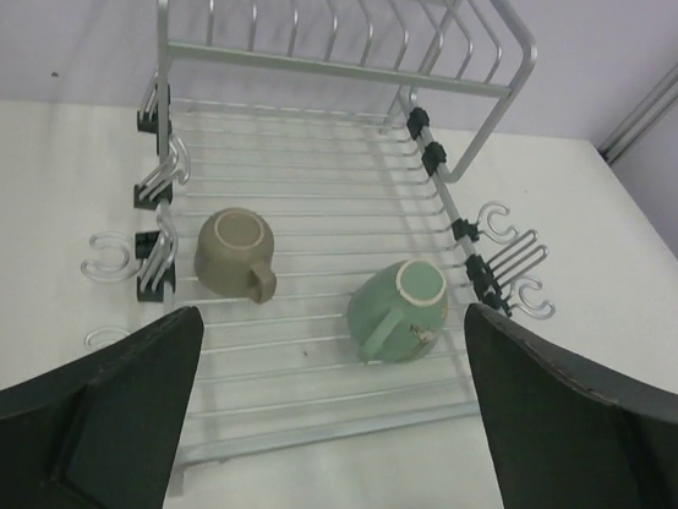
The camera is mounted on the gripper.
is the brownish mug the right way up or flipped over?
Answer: it's flipped over, with its base facing up.
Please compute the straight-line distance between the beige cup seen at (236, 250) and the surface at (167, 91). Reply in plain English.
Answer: Somewhere around 0.131 m.
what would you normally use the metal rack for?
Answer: drying or holding dishes
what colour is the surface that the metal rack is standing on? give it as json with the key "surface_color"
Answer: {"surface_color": "white"}
